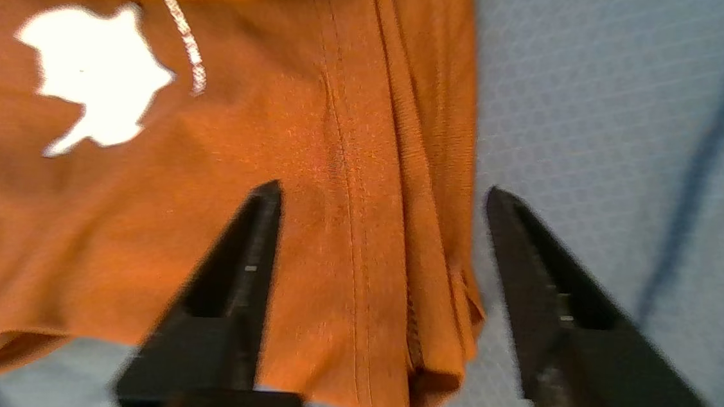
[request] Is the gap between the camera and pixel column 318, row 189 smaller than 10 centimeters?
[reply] No.
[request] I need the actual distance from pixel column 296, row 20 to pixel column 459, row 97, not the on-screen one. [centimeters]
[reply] 7.7 centimeters.
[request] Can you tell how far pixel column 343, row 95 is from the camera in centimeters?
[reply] 17.8 centimeters.
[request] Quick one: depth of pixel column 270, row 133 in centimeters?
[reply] 18.8 centimeters.
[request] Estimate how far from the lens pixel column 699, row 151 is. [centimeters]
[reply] 17.9 centimeters.
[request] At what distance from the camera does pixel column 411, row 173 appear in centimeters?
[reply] 18.4 centimeters.
